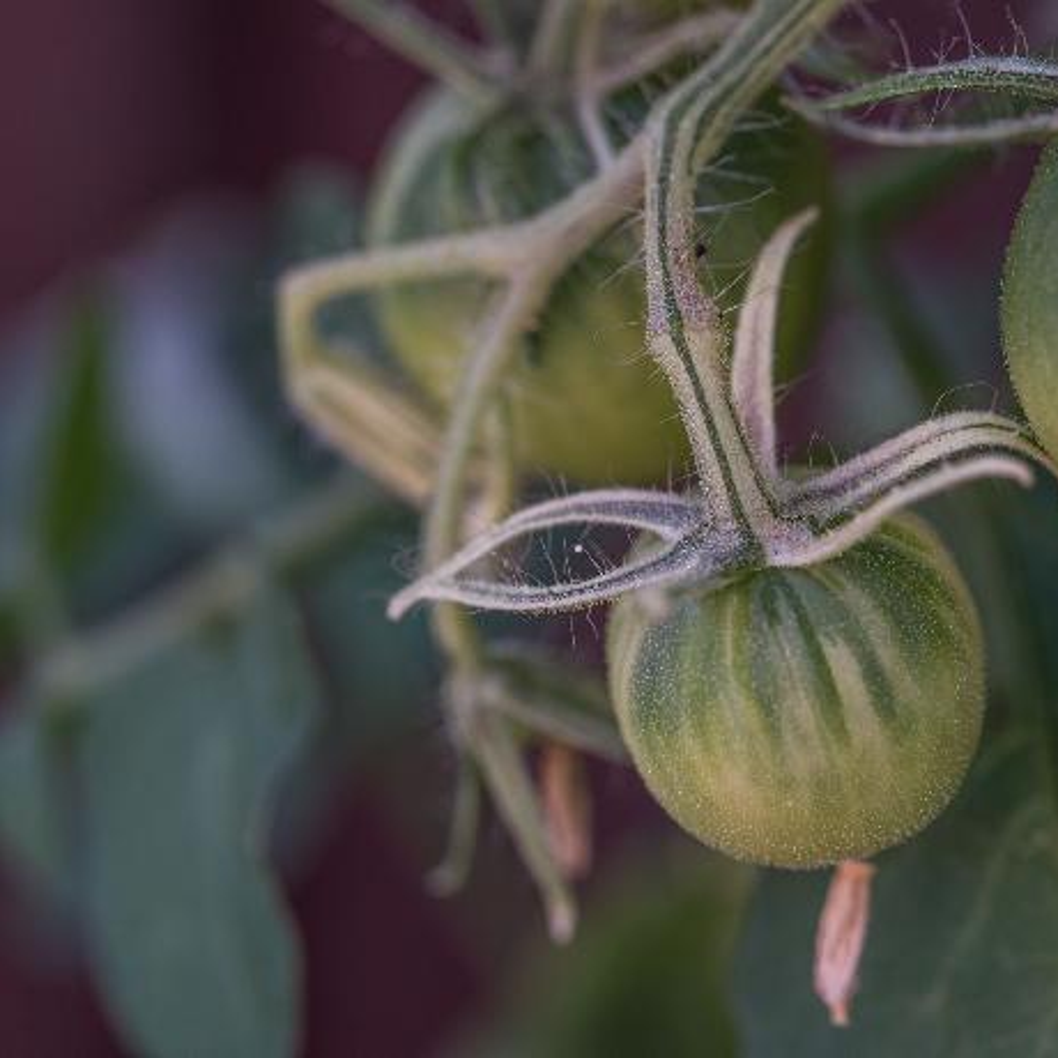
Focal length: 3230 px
1. Estimate the distance between the camera and the tomato calyx at (744, 532). No need to be exact.
Looks like 15 cm.
2. Next: the surface at (493, 661) or the surface at (849, 831), which is closer to the camera?
I'd say the surface at (849, 831).
3. What depth does the camera see the surface at (435, 194) at? No need to be exact.
The camera is 17 cm from the surface at (435, 194).
4. Report the depth value at the surface at (560, 426). No need to be exact.
The depth is 17 cm.
5. How far is the surface at (560, 426) located from the tomato calyx at (744, 532)? No need to be exact.
Around 3 cm.
6. how far the surface at (435, 194) from the surface at (849, 831)
No need to be exact.
Around 5 cm.
